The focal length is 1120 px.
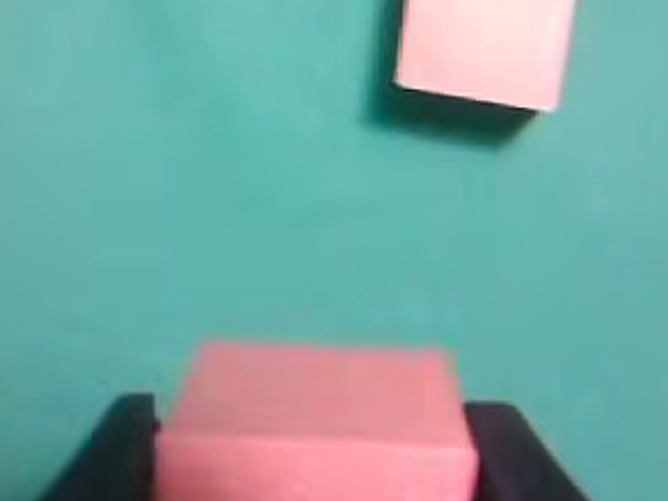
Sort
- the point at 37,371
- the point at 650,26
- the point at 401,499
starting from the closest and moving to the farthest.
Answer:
the point at 401,499 < the point at 650,26 < the point at 37,371

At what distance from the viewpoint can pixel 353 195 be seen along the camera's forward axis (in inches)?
10.16

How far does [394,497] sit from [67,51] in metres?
0.19

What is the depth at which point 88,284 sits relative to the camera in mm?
270

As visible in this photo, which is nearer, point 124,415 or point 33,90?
point 124,415

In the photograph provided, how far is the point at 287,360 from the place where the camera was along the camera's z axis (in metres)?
0.12

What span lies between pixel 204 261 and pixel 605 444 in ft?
0.33

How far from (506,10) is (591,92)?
39 millimetres

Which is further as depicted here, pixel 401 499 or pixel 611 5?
pixel 611 5

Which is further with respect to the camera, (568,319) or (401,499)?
(568,319)

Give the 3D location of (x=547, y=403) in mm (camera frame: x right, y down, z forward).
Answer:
(49, 35, 261)

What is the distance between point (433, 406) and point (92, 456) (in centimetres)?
3.3

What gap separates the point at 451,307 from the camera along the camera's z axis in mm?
260

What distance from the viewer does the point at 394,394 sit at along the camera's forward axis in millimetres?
114

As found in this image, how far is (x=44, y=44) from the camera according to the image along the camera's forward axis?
261mm

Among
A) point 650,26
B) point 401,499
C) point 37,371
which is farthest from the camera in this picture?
point 37,371

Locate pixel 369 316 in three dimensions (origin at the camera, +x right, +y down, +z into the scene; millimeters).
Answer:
(8, 15, 263)

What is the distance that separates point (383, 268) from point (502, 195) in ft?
0.10

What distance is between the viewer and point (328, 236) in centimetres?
26.0

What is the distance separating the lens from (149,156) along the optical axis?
0.861 ft

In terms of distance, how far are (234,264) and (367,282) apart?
0.103 feet

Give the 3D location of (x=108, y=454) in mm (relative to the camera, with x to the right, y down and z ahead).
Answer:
(-20, 18, 103)

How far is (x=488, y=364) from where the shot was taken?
0.856 feet
